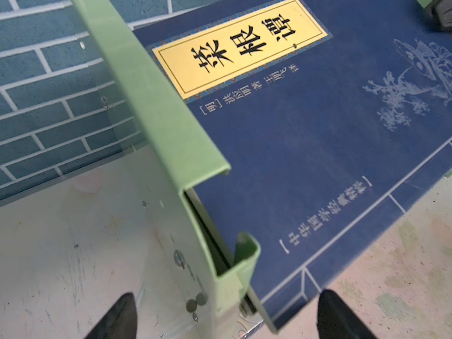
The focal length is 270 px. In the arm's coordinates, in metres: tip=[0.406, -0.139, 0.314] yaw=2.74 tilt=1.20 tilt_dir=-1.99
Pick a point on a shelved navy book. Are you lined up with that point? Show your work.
Shelved navy book: at (341, 102)
Where the gripper would land if lowered straight down: (223, 303)
Offset right in the image ≈ 0.058 m
Offset up in the image ≈ 0.078 m
Image right, in the arm's axes = (cos(yaw), sin(yaw)) = (cos(2.74), sin(2.74)) = (-0.920, 0.391)
Image up, in the arm's axes = (-sin(yaw), cos(yaw)) = (-0.391, -0.920)
Move = offset right * image right + offset up * image up = 0.058 * (-0.920, 0.391) + 0.078 * (-0.391, -0.920) = (-0.084, -0.049) m
Target = tip + move = (0.406, -0.139) + (-0.084, -0.049) = (0.322, -0.188) m
Distance to move = sqrt((-0.084)^2 + (-0.049)^2) = 0.097 m
Lined up (within 0.02 m)? 0.097 >= 0.02, so no
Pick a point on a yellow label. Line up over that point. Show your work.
Yellow label: at (208, 57)
Where the gripper would land if lowered straight down: (223, 303)
Offset right in the image ≈ -0.008 m
Offset up in the image ≈ 0.094 m
Image right, in the arm's axes = (cos(yaw), sin(yaw)) = (cos(2.74), sin(2.74)) = (-0.920, 0.391)
Image up, in the arm's axes = (-sin(yaw), cos(yaw)) = (-0.391, -0.920)
Move = offset right * image right + offset up * image up = -0.008 * (-0.920, 0.391) + 0.094 * (-0.391, -0.920) = (-0.029, -0.090) m
Target = tip + move = (0.406, -0.139) + (-0.029, -0.090) = (0.377, -0.229) m
Distance to move = sqrt((-0.029)^2 + (-0.090)^2) = 0.095 m
Already lined up (within 0.02 m)? 0.095 >= 0.02, so no
